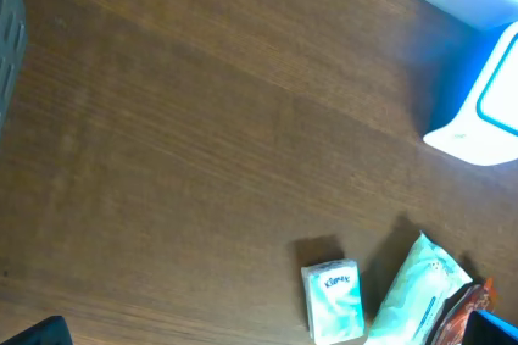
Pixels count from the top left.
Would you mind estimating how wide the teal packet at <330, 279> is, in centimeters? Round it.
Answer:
About 5 cm, judging by the image.
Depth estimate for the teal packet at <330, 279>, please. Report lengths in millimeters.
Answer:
Its depth is about 379 mm.
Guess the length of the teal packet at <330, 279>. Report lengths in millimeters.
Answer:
Somewhere around 78 mm.
